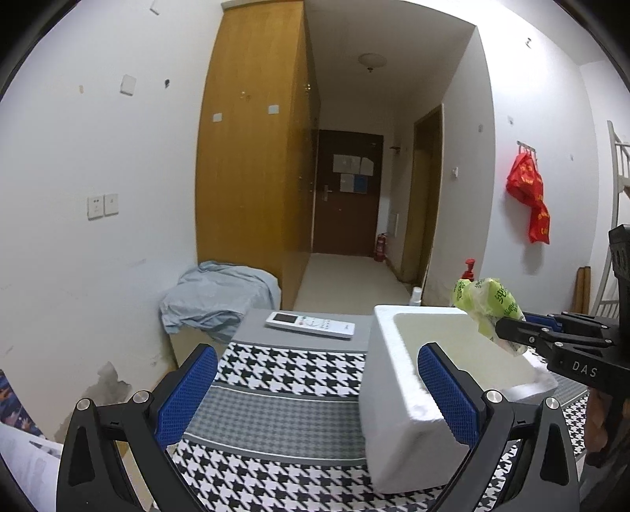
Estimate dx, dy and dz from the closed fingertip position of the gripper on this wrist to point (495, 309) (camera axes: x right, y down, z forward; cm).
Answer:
(15.1, -0.5, 3.2)

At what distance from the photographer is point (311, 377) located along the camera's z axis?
1.269 feet

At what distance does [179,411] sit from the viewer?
0.227ft

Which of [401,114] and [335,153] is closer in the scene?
[401,114]

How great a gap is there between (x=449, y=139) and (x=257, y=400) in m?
2.255

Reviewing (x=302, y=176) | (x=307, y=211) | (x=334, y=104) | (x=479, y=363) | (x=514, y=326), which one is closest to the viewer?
(x=514, y=326)

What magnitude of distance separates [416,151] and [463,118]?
1120 millimetres

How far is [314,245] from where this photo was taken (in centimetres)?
406.5

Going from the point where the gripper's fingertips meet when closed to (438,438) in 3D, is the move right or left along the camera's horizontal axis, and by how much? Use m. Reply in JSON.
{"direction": "right", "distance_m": 0.091}

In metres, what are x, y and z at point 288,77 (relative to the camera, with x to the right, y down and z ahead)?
(-0.168, -1.177, 1.089)

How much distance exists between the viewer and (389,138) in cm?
339.0

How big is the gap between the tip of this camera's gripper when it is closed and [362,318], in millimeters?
475

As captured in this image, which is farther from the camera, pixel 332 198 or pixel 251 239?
pixel 332 198

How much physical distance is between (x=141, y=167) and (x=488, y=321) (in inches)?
49.85

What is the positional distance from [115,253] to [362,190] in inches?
141.73

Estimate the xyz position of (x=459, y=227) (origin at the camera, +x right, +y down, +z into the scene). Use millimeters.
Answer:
(1091, -356, 1607)

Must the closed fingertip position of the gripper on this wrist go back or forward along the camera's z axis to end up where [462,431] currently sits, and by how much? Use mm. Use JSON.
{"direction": "back", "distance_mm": 69}

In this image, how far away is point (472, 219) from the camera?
1.418 meters

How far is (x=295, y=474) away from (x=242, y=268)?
1.334 metres

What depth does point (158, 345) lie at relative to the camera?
1069 mm

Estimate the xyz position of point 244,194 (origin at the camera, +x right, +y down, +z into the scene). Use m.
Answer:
(-0.433, -0.476, 1.347)

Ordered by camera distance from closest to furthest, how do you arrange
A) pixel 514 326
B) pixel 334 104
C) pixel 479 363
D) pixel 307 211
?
1. pixel 514 326
2. pixel 479 363
3. pixel 307 211
4. pixel 334 104

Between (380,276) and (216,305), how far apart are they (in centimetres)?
247.7

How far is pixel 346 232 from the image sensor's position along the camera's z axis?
395.8 cm

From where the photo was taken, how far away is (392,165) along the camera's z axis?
3470 millimetres

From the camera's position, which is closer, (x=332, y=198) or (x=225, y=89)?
(x=225, y=89)

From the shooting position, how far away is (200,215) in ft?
4.604
